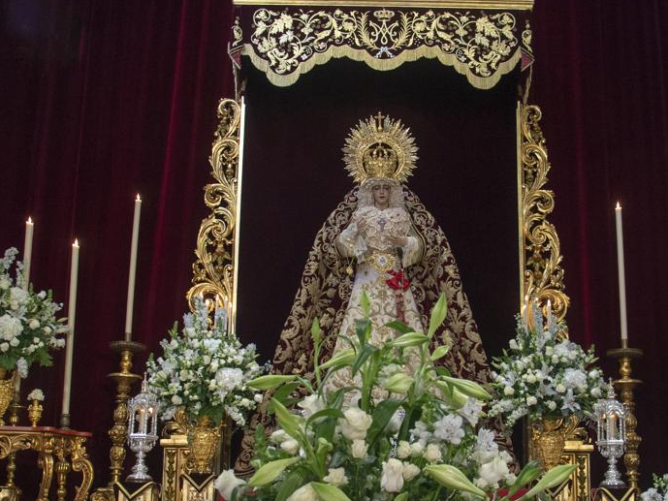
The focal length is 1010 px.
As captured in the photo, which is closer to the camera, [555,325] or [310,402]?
[310,402]

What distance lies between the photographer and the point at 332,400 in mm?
2308

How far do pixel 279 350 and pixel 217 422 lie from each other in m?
0.79

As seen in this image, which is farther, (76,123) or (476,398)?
(76,123)

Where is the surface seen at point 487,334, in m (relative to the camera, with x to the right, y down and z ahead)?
(1.19, 0.66, 7.77)

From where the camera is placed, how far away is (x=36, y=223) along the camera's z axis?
8167 millimetres

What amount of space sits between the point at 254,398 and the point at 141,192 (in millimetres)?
2448

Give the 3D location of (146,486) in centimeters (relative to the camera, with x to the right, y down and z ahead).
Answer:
(-117, 148, 633)

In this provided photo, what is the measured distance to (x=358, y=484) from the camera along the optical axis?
220 cm

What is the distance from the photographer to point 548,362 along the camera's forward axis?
6.52m

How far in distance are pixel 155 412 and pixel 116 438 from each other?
1.58 ft

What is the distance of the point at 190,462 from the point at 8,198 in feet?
9.71

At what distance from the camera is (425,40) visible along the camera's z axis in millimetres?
7460

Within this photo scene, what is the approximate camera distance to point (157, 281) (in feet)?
26.0

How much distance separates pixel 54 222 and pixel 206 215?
1.21 m

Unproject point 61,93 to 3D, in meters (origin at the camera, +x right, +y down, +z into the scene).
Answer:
(-2.25, -1.30, 8.55)

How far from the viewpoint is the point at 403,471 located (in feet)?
6.90

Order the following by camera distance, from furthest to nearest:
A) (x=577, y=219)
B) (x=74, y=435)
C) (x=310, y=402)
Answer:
(x=577, y=219), (x=74, y=435), (x=310, y=402)

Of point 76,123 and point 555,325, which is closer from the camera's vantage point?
point 555,325

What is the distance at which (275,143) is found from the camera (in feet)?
26.8

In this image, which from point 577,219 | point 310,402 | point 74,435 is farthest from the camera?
point 577,219

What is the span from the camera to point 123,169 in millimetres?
8267

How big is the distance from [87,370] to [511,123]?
3.88 meters
